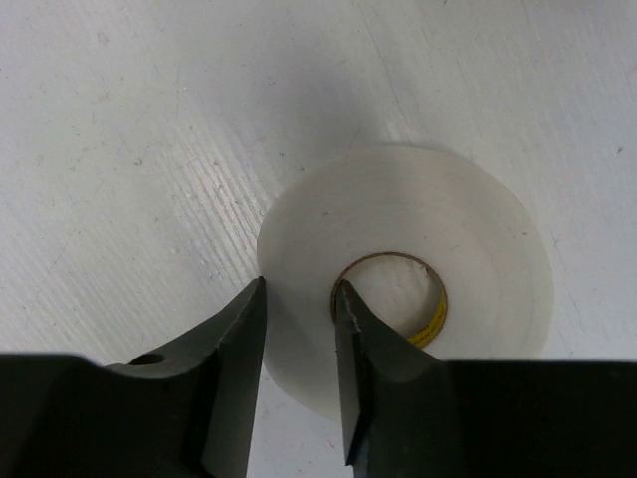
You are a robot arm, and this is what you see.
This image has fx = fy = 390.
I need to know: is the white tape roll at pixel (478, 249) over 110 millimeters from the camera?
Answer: yes
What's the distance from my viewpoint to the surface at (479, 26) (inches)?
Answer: The depth is 5 inches.
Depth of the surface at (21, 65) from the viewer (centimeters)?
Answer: Close to 13 centimeters.
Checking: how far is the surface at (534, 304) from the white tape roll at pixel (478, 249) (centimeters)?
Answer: It's about 3 centimeters.
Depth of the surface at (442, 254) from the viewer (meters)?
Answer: Approximately 0.14 meters.
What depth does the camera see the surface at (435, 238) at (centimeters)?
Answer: Looks like 14 centimeters.
